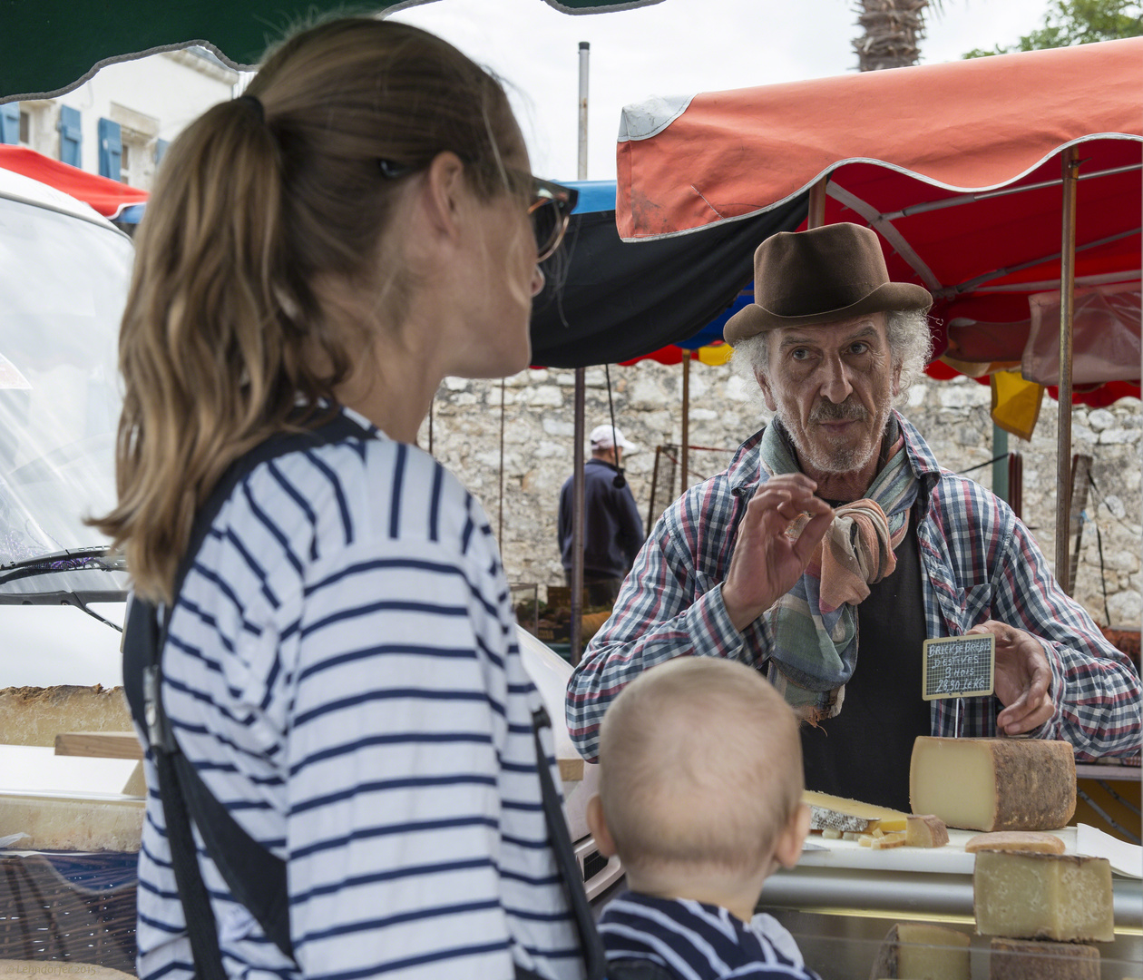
<question>What's the spatial distance between the metal pole at pixel (x=577, y=412) and the brown fedora hat at pixel (x=821, y=281)?
(A) 6.04 m
(B) 1.08 m
(C) 3.40 m
(D) 1.92 m</question>
<answer>D</answer>
<question>In this picture, how far from the camera is the striped scarf at pixel (x=834, y=580)?
(A) 1.87 m
(B) 1.15 m
(C) 3.04 m</question>
<answer>A</answer>
<question>What distance separates the striped scarf at pixel (x=834, y=580) from the yellow cheese block at pixel (x=993, y=782)?
(A) 0.30 m
(B) 0.72 m
(C) 0.47 m</question>
<answer>A</answer>
<question>What distance separates the yellow cheese block at pixel (x=993, y=782) from the camera?
(A) 0.78 m
(B) 1.69 m
(C) 3.63 m</question>
<answer>B</answer>
<question>Between the brown fedora hat at pixel (x=821, y=281) and the metal pole at pixel (x=577, y=412), what's closest to the camera?
(A) the metal pole
(B) the brown fedora hat</question>
<answer>B</answer>
